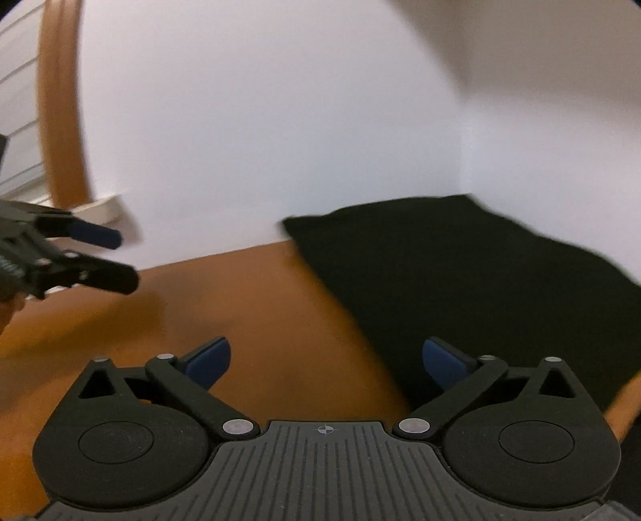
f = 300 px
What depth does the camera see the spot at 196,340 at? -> approx. 271 millimetres
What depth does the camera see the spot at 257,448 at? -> approx. 51 millimetres
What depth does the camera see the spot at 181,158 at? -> approx. 383 millimetres
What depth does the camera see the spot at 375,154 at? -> approx. 463 millimetres
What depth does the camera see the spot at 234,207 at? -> approx. 436 millimetres
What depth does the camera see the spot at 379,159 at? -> approx. 469 millimetres
